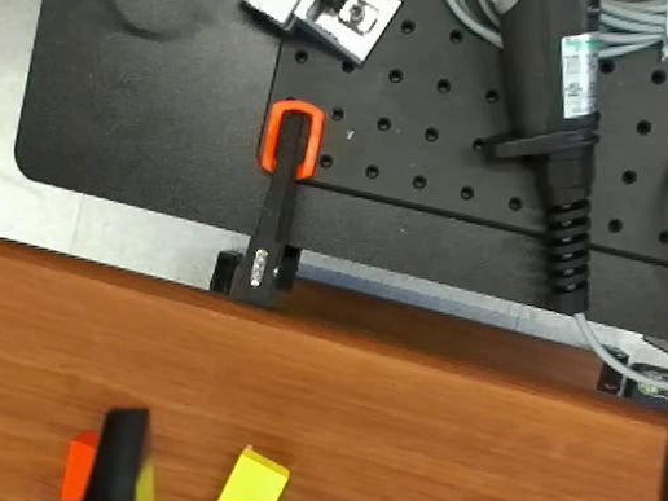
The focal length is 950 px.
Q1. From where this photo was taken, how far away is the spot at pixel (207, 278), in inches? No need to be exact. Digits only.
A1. 53

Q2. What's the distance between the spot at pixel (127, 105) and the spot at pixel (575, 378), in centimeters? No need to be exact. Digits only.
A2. 34

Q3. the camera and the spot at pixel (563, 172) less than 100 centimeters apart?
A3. yes

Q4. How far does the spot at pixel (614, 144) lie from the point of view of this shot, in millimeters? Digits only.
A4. 510

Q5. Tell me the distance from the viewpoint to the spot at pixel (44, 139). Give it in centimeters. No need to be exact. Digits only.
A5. 55

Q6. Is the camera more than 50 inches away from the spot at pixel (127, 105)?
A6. no

